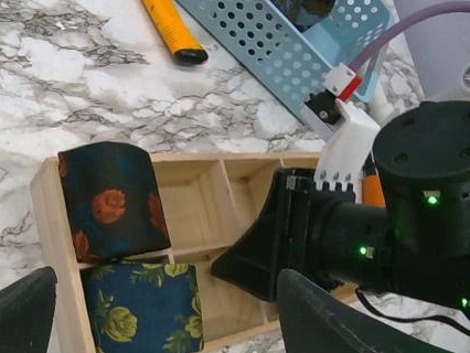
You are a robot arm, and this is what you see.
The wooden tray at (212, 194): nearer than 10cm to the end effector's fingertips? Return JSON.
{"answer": false}
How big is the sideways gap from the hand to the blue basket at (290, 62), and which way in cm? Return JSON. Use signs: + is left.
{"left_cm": -12.4}
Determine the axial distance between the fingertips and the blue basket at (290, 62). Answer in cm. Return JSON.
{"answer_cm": 36.7}
